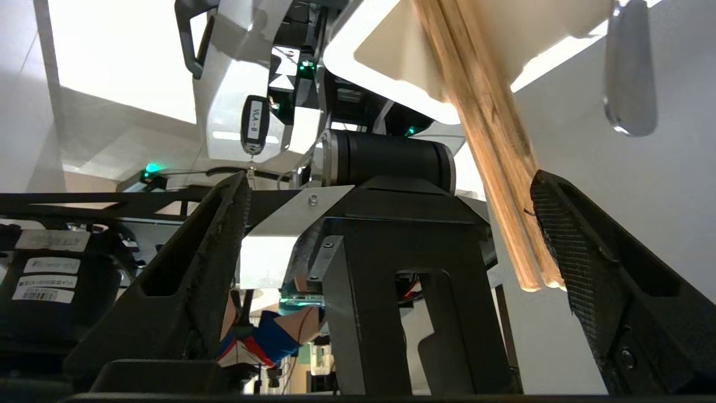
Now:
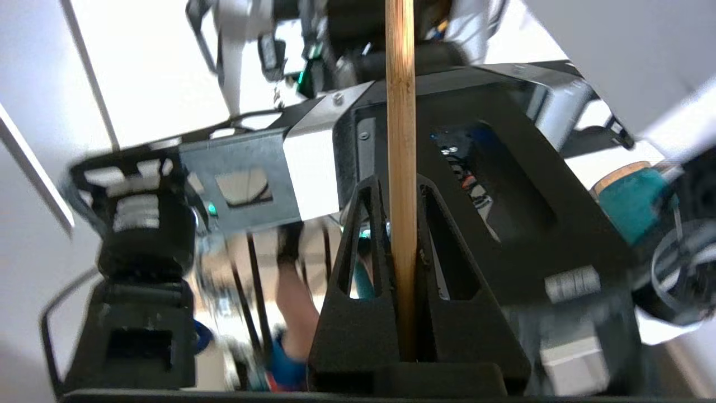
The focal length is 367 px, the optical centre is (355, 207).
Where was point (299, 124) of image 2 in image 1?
[265, 222]
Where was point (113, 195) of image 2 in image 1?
[25, 247]
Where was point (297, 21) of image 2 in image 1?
[296, 49]
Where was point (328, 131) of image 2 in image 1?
[293, 237]
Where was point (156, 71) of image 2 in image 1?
[123, 22]
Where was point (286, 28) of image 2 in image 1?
[282, 50]
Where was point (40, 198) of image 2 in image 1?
out of view
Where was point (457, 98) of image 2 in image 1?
[429, 234]
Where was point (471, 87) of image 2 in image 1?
[446, 223]
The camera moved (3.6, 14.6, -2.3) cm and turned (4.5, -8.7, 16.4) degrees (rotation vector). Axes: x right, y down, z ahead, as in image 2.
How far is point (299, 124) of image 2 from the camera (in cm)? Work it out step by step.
Same point in image 1: (265, 222)
Lens distortion: small
With the camera's turn undone = (265, 222) rotated by (-4.5, 8.7, -16.4) degrees = (333, 267)
Shift in y = 267 - 124 = 143 px
Pixels from centre = 267 - 207 = 60 px
Depth = (focal length * move down - pixels from centre * move ahead) / shift = (367 * 14.6 - 60 * (-2.3)) / 143 = (5358.2 - (-138)) / 143 = 5496.2 / 143 = 38.4 cm
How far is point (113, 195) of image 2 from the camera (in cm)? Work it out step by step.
Same point in image 1: (25, 247)
Lens distortion: small
With the camera's turn undone = (25, 247) rotated by (-4.5, 8.7, -16.4) degrees = (134, 347)
Shift in y = 347 - 195 = 152 px
Pixels from centre = 347 - 207 = 140 px
Depth = (focal length * move down - pixels from centre * move ahead) / shift = (367 * 14.6 - 140 * (-2.3)) / 152 = (5358.2 - (-322)) / 152 = 5680.2 / 152 = 37.4 cm
